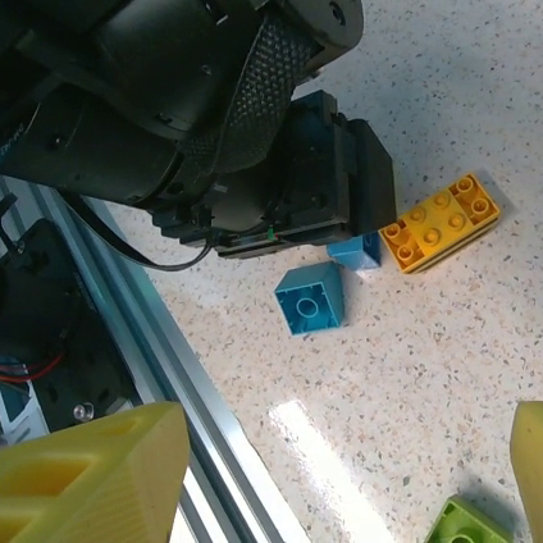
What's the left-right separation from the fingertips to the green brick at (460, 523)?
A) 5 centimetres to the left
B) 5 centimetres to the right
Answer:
B
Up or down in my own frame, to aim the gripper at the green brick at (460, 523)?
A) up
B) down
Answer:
B
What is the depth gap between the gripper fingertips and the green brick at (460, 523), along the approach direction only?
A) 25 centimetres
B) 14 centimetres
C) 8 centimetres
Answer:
C
